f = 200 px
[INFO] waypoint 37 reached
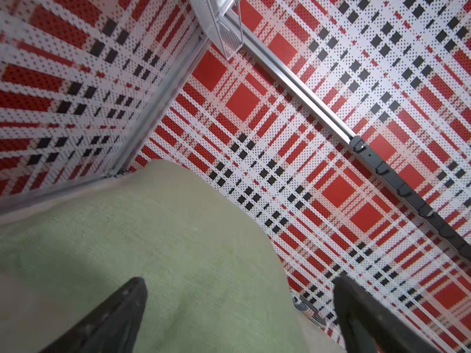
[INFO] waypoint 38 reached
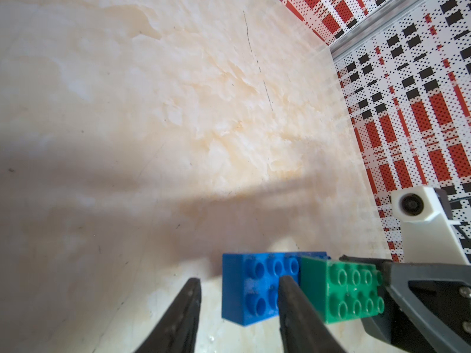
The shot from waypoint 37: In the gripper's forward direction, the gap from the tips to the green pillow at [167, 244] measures 0.12 metres.
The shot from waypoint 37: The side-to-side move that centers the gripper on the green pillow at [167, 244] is 0.09 metres left.
